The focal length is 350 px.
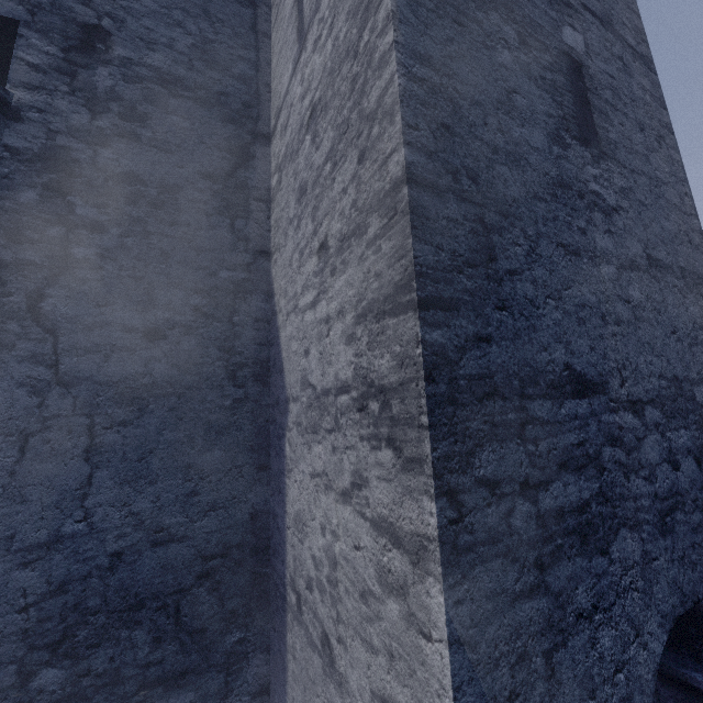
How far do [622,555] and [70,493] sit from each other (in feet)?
12.2

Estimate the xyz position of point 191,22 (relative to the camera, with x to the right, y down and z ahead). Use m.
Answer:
(-1.89, -3.90, 4.16)

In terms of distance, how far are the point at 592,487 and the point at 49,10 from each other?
606cm

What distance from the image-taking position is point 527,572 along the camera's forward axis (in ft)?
4.80

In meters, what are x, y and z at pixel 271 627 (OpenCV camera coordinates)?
(-0.71, 2.46, 3.12)

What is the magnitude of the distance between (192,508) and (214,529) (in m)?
0.28

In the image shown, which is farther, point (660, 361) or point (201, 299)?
point (201, 299)

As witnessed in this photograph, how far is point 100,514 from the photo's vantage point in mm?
2834

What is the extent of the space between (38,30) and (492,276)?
192 inches

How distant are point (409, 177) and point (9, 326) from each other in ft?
10.8

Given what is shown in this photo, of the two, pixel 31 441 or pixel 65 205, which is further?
pixel 65 205

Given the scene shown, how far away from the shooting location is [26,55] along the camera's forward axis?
10.8 ft

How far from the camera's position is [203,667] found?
2908 mm

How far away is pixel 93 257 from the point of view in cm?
320

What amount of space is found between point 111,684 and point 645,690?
3.46m

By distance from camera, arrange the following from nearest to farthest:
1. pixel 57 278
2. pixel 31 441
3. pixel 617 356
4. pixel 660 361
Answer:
pixel 617 356 < pixel 660 361 < pixel 31 441 < pixel 57 278

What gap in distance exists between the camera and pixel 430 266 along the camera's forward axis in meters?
1.58

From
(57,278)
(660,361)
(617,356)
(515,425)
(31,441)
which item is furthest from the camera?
(57,278)

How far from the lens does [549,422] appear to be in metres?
1.72

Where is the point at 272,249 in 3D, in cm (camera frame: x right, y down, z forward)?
(-87, -112, 389)

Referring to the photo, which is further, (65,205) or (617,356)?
(65,205)

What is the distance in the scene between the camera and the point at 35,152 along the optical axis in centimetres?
316

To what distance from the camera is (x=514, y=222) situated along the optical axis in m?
1.94
